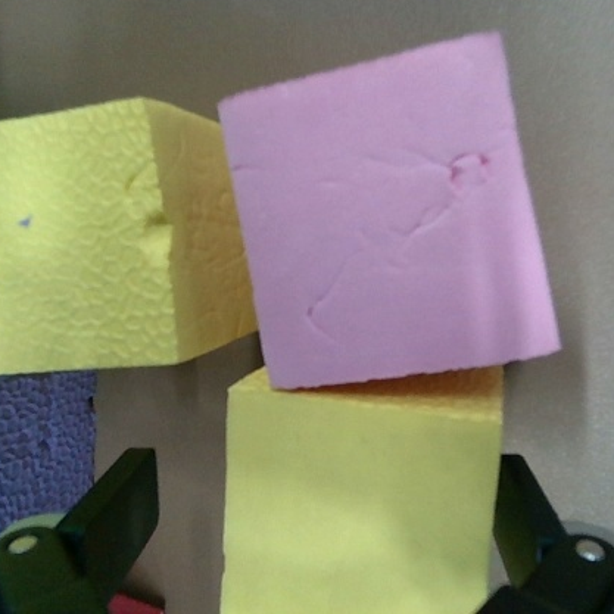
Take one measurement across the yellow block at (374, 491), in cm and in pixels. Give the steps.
True size ≈ 5.6 cm
Opposite edges: (226, 491), (496, 491)
Size in the image = 496 - 226 = 270 px
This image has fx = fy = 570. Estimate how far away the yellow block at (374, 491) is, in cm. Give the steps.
Distance from the camera = focal length × true size / size in the image = 570 × 5.6 / 270 = 11.8 cm
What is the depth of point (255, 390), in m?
0.119
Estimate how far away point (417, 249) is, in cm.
11.0
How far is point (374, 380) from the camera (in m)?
0.127
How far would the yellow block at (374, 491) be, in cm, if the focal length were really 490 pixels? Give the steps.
Distance from the camera = focal length × true size / size in the image = 490 × 5.6 / 270 = 10.2 cm
